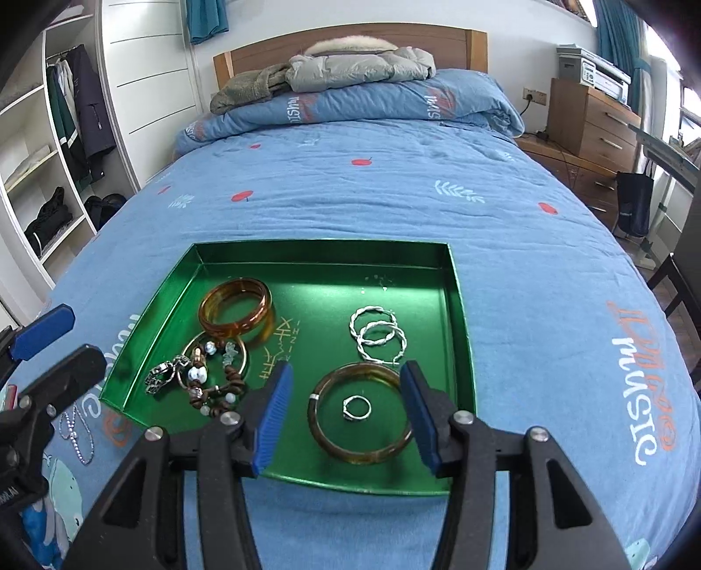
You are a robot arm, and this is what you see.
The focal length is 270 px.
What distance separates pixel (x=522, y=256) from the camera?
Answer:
28.0 cm
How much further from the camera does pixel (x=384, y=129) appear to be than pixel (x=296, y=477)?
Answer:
59.4 cm
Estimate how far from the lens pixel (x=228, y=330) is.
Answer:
21.5 cm
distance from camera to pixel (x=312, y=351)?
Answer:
21.5 cm
